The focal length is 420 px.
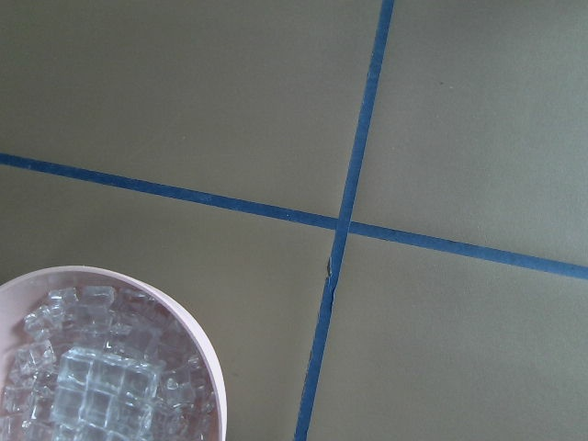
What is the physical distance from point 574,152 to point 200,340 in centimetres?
32.6

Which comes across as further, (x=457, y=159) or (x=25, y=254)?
(x=25, y=254)

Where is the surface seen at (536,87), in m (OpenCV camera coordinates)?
(0.200, -0.109, 0.353)

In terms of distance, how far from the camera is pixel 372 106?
1.194ft

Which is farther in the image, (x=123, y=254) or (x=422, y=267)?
(x=123, y=254)

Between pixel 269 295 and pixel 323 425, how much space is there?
0.114 m

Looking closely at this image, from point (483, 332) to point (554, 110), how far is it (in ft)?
0.627

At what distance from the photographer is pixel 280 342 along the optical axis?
1.160 feet

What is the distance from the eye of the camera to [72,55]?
394mm

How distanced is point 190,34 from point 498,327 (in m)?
0.365

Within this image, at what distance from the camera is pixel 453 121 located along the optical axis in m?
0.356

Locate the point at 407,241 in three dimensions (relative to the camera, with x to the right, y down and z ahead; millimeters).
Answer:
(93, 18, 352)

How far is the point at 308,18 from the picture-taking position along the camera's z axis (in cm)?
37.6

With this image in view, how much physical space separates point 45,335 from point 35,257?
91mm

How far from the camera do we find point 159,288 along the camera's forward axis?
0.367 m

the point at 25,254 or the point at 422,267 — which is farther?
the point at 25,254

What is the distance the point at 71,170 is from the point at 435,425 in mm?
380

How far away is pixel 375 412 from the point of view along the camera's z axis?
343 millimetres

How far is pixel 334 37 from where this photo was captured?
0.372 metres

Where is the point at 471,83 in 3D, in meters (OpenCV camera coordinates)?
(0.149, -0.115, 0.358)

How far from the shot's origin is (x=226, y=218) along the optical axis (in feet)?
1.204
